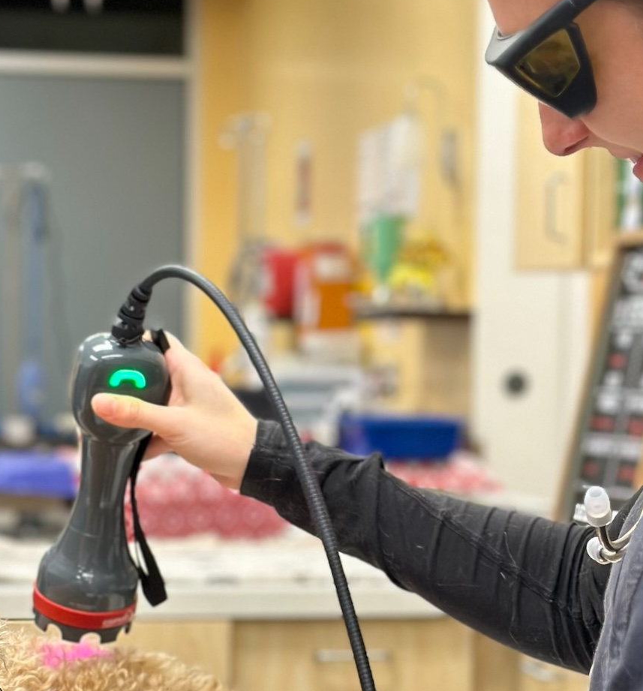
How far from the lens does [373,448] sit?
3916 millimetres

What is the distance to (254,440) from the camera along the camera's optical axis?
4.29 feet

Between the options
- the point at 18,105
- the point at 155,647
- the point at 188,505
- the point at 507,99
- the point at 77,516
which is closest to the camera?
the point at 77,516

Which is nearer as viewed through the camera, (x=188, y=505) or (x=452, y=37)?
(x=188, y=505)

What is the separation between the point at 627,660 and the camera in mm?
821

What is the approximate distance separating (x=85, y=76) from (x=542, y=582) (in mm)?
8701

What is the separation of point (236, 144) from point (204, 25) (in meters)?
0.86

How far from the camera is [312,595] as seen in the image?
291cm

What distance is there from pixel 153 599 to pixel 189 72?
859 cm

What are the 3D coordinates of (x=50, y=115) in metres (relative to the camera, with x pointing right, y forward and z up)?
(-1.68, 9.53, 1.42)

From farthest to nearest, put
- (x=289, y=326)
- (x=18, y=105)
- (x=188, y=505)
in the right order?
(x=18, y=105) > (x=289, y=326) > (x=188, y=505)

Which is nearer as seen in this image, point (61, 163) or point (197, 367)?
point (197, 367)

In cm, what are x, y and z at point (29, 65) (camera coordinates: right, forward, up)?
(-180, 947, 172)

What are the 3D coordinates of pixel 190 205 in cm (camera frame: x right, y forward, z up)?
(-82, 966, 88)

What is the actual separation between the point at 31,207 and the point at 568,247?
5.50m

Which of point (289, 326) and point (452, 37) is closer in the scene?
point (452, 37)

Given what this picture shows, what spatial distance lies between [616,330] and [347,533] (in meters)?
2.46

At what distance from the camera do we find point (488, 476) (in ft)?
13.1

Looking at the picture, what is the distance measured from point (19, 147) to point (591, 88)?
350 inches

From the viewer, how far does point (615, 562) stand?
103 cm

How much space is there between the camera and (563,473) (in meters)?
3.74

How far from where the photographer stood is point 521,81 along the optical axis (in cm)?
89

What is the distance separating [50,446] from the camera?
639 cm
